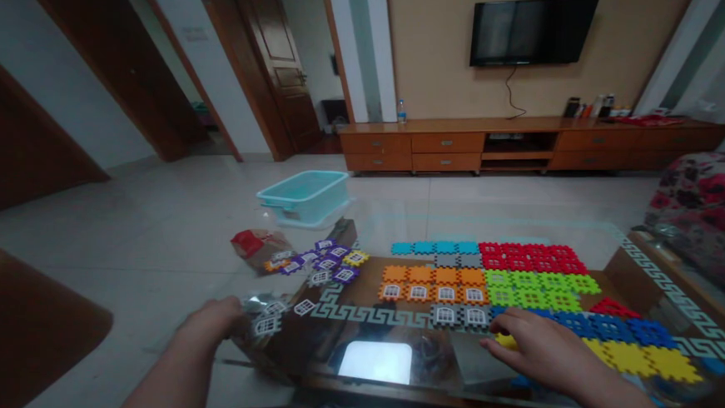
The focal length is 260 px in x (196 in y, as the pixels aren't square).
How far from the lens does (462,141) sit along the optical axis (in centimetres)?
175.1

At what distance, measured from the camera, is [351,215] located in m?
2.759

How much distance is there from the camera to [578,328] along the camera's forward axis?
36.8 cm

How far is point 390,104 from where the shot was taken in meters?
2.031

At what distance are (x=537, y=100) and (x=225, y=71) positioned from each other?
2.410m

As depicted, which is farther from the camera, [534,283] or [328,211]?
[328,211]

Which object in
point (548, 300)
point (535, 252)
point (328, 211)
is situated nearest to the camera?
point (548, 300)

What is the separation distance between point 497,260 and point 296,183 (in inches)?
26.32

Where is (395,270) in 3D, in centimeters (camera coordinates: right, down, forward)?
(7.3, 19.5, 56.6)

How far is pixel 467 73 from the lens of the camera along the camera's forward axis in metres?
1.748

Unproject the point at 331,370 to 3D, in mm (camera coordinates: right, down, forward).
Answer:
(-78, 577, 706)

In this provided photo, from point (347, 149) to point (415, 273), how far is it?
1.597 m

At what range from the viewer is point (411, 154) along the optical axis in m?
1.866

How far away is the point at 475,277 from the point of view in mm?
504

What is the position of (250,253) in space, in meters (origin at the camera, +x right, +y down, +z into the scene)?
(-0.482, 0.291, 1.252)

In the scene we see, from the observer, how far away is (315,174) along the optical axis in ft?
3.068

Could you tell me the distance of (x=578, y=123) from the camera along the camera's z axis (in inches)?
69.29

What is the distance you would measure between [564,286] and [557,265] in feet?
0.239

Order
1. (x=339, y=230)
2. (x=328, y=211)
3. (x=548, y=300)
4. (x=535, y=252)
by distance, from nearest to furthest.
(x=548, y=300) < (x=535, y=252) < (x=328, y=211) < (x=339, y=230)

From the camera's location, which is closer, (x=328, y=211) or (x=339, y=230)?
(x=328, y=211)

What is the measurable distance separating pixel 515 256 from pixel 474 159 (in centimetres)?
148.2

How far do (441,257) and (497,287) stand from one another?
0.484 ft
